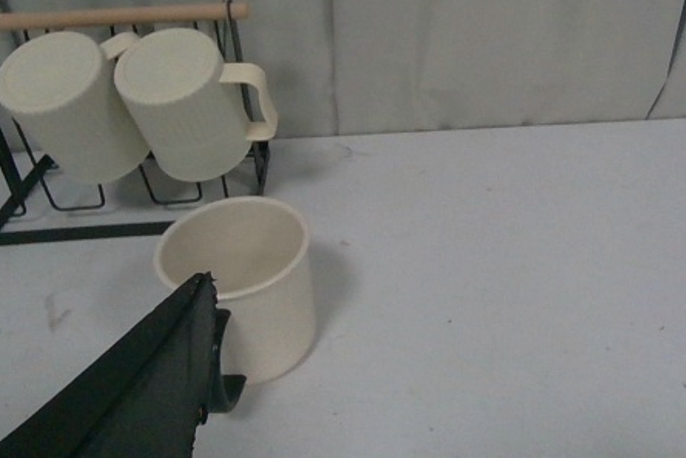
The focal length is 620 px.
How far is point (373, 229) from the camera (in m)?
0.529
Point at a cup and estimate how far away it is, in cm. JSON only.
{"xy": [244, 239], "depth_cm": 43.0}
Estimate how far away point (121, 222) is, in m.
0.537
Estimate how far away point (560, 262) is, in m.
0.486
